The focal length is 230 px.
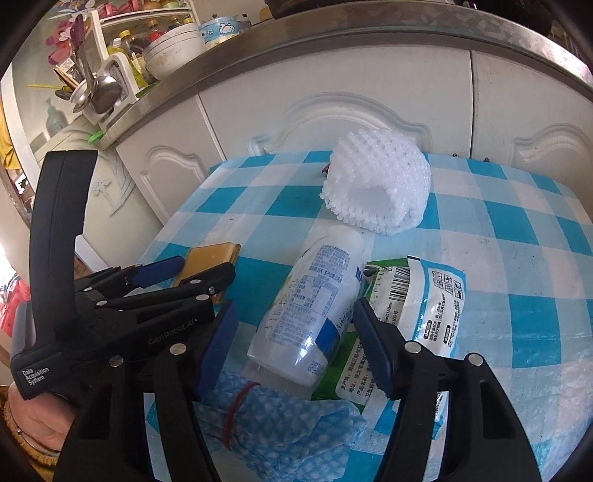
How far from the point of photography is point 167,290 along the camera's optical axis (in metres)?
0.111

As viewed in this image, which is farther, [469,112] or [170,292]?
[469,112]

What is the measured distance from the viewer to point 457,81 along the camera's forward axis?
16.9cm

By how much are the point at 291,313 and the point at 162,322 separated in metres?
0.061

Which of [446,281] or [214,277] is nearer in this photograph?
[446,281]

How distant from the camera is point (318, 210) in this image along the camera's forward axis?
218mm

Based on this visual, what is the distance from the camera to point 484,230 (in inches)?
5.92

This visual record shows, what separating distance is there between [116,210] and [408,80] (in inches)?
32.64

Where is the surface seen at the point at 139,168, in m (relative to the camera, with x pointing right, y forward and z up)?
(-0.441, 0.494, 0.214)

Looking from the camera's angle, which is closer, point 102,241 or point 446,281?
point 446,281

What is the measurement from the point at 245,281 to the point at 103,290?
0.116 meters

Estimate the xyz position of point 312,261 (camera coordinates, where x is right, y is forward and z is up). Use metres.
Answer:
(0.008, 0.123, -0.009)

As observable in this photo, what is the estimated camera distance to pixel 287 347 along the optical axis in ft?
0.310

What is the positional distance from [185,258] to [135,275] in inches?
2.73

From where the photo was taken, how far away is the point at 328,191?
0.549 ft

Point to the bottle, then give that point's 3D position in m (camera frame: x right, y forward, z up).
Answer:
(314, 304), at (0.008, 0.106, -0.028)

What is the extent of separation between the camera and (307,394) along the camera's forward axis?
109 mm

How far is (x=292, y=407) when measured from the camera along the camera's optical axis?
0.259 ft
